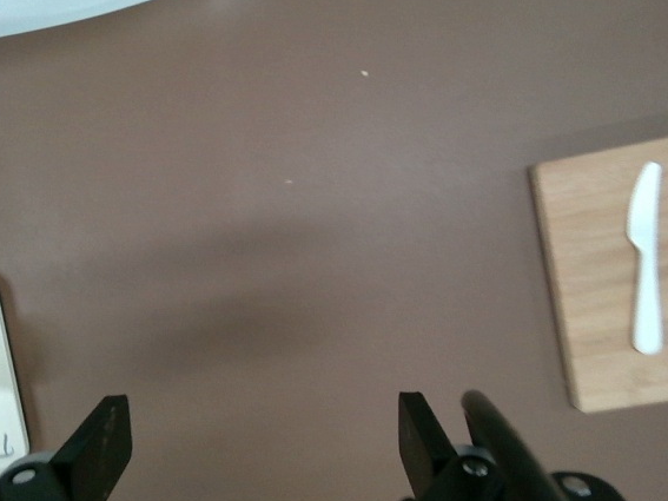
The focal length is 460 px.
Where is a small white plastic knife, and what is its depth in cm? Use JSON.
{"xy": [645, 258], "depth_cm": 41.1}
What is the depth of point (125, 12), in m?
0.449
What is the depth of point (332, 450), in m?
0.456
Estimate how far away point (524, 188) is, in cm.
43.1
